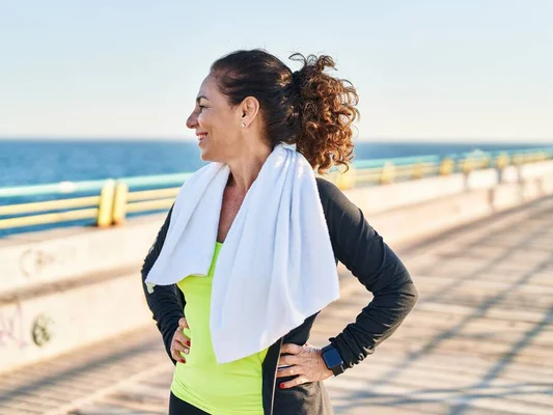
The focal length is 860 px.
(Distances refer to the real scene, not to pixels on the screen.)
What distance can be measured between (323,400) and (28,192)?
5938 mm

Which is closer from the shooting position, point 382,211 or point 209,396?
point 209,396

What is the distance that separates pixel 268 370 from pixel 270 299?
215 mm

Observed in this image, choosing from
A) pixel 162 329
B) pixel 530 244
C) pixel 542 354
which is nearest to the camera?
pixel 162 329

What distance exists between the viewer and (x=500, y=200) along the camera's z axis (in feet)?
72.4

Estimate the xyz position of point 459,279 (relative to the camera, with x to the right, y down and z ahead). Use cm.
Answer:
(232, 92, 1090)

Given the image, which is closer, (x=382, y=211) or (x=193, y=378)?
(x=193, y=378)

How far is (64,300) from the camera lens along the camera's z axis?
6.92 m

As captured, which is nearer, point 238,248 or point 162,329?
point 238,248

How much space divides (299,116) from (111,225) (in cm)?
678

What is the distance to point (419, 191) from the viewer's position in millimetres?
19229

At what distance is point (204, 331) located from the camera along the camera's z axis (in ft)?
7.90

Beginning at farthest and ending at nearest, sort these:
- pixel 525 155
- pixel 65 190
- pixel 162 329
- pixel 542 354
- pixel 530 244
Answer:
pixel 525 155
pixel 530 244
pixel 65 190
pixel 542 354
pixel 162 329

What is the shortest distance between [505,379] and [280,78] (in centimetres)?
469

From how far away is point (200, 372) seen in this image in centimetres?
241

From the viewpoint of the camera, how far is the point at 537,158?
3860 cm

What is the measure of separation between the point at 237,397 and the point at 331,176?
1324 cm

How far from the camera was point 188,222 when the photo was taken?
8.25 feet

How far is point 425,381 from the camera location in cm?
635

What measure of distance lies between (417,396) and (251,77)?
13.4 ft

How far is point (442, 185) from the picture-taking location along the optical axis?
2120 centimetres

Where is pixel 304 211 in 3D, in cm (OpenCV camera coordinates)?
(7, 1, 229)

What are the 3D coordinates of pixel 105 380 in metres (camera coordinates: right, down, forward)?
(-1.27, 1.28, 6.36)
